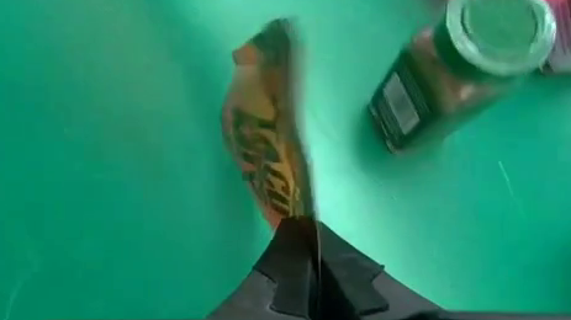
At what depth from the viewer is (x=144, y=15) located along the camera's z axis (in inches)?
11.05

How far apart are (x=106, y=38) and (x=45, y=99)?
58 millimetres

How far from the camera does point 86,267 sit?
0.232 meters

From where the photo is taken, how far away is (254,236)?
0.797ft

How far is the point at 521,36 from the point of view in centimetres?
16.5

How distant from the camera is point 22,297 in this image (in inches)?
8.88

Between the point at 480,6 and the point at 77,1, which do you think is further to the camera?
the point at 77,1

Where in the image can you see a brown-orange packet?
[268,147]

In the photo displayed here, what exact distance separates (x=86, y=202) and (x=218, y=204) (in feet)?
0.268

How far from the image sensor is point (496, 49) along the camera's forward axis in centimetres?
16.3

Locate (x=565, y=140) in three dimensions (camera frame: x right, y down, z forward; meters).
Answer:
(0.184, -0.012, 0.271)

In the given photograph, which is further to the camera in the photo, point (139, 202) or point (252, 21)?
point (252, 21)

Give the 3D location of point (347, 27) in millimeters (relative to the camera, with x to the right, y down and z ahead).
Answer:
(43, -93, 287)

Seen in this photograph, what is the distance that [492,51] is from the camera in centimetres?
16.3

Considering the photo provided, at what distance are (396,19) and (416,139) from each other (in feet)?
0.343

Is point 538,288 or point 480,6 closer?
point 480,6

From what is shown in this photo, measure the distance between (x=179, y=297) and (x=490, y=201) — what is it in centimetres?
20.0

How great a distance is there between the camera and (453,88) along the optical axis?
0.594ft
